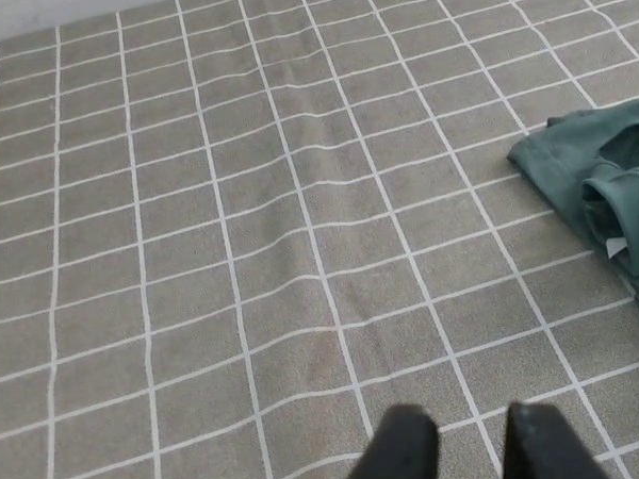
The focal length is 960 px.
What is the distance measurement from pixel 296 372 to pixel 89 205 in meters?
0.216

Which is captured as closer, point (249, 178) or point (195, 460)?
point (195, 460)

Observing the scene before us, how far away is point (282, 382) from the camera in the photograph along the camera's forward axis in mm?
458

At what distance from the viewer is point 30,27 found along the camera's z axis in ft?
2.720

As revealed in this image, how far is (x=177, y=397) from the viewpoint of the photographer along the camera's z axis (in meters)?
0.474

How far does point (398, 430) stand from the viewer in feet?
0.349

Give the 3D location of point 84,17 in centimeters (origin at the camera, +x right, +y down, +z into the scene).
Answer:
(-19.1, -18.3, 82.9)

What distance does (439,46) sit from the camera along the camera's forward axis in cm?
66.9

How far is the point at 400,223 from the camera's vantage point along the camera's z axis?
0.535m

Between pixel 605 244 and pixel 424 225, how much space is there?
0.344ft

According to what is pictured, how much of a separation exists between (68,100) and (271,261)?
0.266 m

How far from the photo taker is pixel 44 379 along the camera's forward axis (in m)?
0.507

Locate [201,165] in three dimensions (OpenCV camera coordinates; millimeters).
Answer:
(-73, -47, 621)

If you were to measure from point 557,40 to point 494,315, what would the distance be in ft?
0.850

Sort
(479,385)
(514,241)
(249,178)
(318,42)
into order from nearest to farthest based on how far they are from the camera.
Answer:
(479,385) < (514,241) < (249,178) < (318,42)

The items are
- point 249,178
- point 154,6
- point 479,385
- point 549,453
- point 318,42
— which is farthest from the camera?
point 154,6

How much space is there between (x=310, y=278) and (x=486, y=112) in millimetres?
172

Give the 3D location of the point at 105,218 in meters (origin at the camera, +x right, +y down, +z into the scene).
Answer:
(-0.126, -0.013, 0.599)

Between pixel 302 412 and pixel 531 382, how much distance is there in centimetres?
10.5

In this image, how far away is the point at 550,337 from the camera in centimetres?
44.5

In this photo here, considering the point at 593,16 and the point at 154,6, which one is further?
the point at 154,6

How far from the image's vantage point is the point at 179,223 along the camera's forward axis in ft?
1.907

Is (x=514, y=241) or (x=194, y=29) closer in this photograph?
(x=514, y=241)
